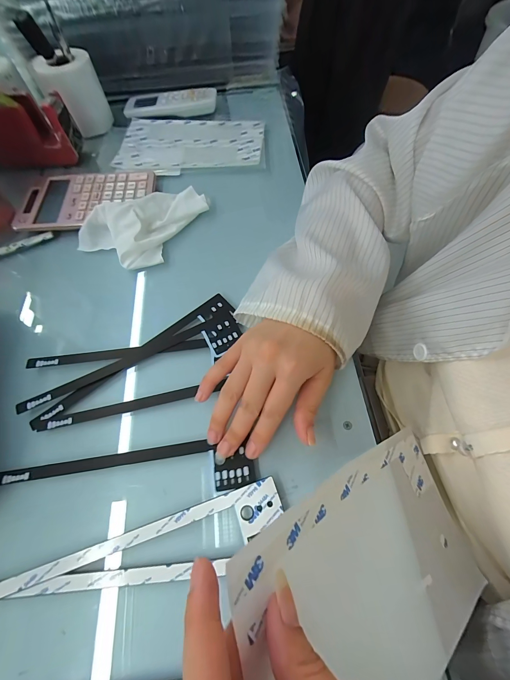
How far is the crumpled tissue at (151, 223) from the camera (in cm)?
37.5
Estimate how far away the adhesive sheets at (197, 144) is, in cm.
47.2
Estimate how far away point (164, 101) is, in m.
0.495
